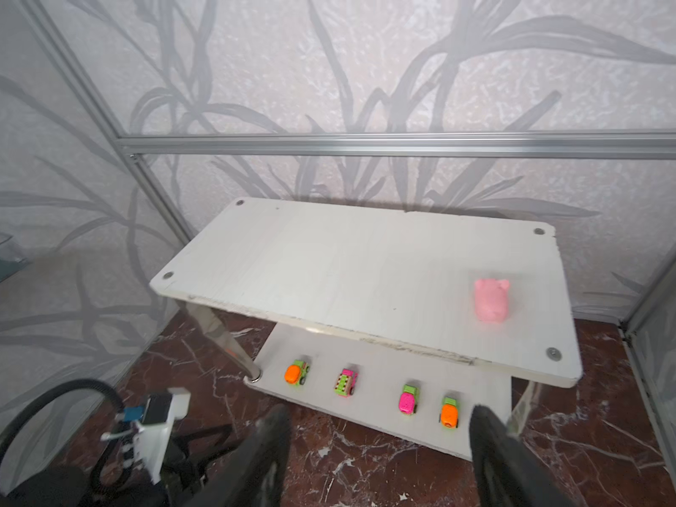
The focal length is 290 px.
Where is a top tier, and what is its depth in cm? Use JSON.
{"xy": [371, 275], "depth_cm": 34.2}
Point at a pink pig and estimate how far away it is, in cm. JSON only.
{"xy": [489, 289], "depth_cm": 27.6}
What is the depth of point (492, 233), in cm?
36.7
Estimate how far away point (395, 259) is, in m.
0.356
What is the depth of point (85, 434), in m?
0.608
